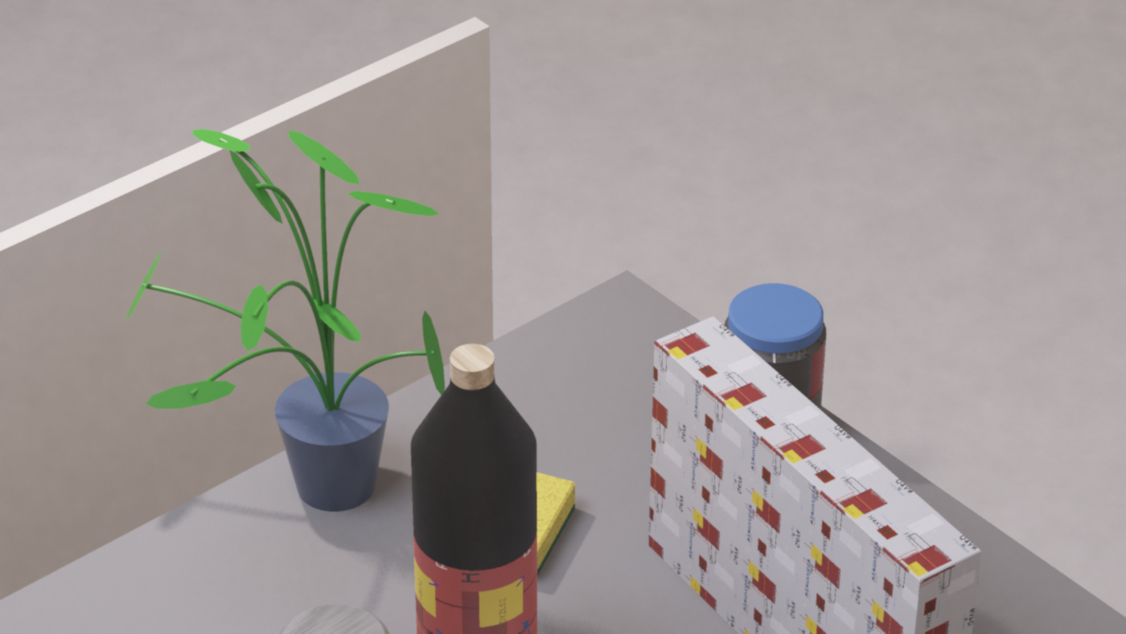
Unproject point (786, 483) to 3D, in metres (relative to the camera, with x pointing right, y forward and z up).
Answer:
(0.158, 2.206, -0.118)

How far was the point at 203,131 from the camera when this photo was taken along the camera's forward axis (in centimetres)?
236.1

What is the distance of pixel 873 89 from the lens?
13.354ft

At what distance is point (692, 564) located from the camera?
2.373 metres

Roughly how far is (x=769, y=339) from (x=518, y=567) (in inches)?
13.92

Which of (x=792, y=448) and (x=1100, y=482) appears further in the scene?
(x=1100, y=482)

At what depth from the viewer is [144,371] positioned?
265.5 cm

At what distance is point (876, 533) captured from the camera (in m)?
2.133

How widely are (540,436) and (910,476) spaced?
0.987 feet

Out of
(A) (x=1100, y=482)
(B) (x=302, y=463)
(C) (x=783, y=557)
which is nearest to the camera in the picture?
(C) (x=783, y=557)

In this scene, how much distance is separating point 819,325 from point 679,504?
0.204 metres

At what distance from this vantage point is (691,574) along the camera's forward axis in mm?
2381

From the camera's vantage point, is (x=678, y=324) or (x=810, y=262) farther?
(x=810, y=262)

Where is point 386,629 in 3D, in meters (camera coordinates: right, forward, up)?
(-0.131, 2.306, -0.231)

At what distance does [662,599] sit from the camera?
2379 mm

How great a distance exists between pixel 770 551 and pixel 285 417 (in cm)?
41.0

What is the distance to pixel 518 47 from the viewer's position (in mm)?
4145
